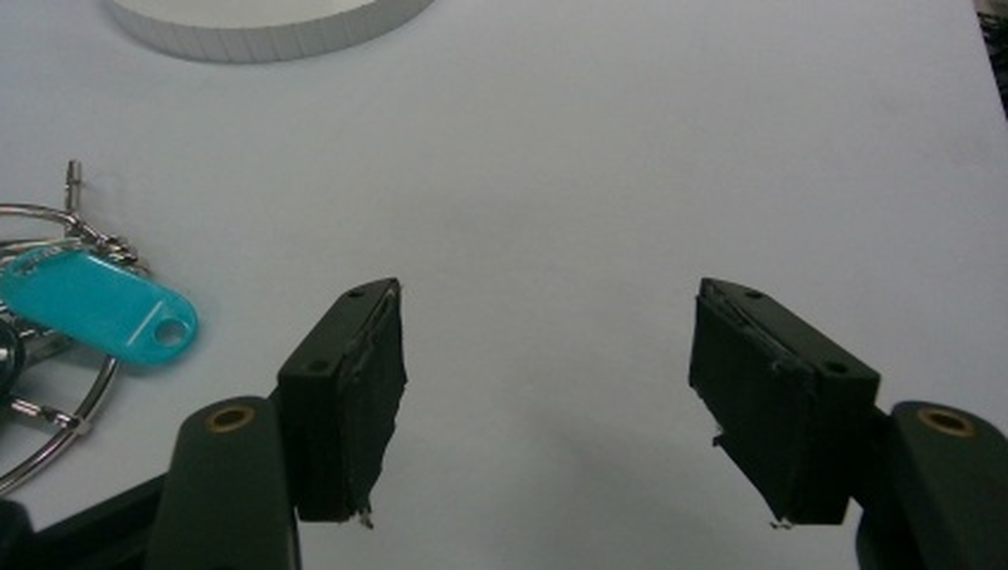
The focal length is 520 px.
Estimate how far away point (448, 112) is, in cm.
20.5
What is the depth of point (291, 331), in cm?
15.2
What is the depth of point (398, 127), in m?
0.200
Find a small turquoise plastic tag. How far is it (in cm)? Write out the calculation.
Position in the image: (67, 290)
Opposite edges: (82, 340), (115, 263)
Size in the image = sqrt((115 - 82)^2 + (340 - 263)^2) = 84 px
Real size: about 2.2 cm
Distance from the camera = focal length * real size / size in the image = 520 * 2.2 / 84 = 13.6 cm
